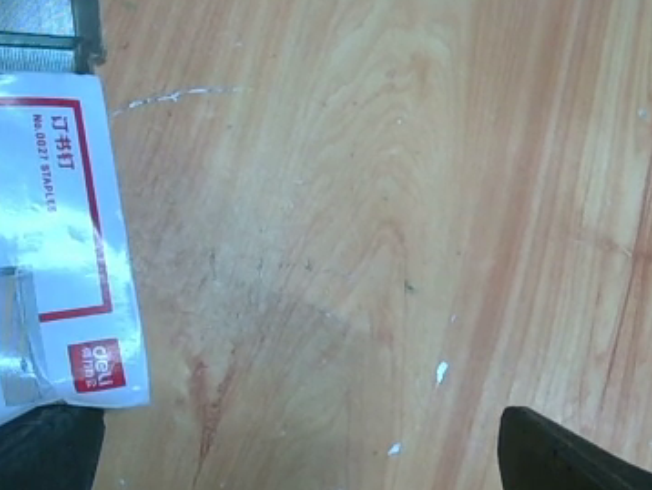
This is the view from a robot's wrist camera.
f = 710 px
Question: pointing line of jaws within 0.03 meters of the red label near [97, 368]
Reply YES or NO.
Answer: NO

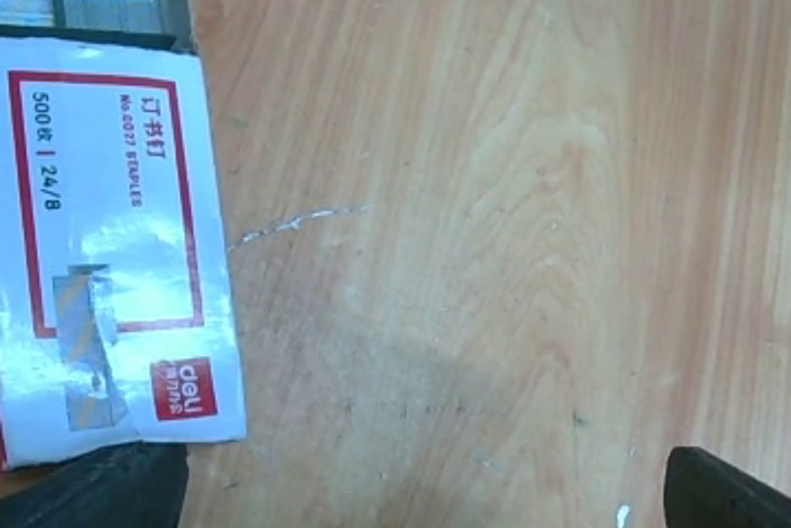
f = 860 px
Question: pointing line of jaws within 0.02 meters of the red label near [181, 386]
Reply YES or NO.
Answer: NO

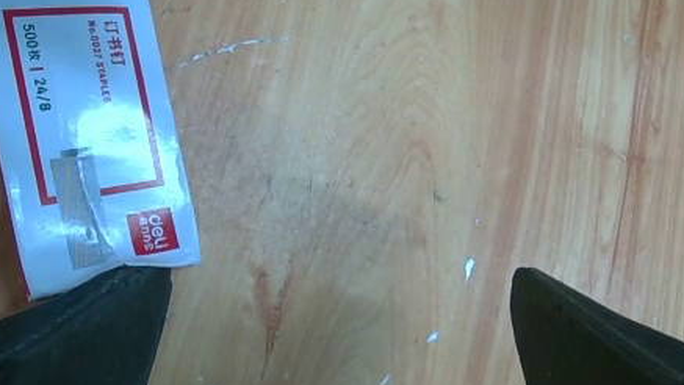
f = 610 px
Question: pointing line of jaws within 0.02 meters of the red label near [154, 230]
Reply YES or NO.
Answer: NO

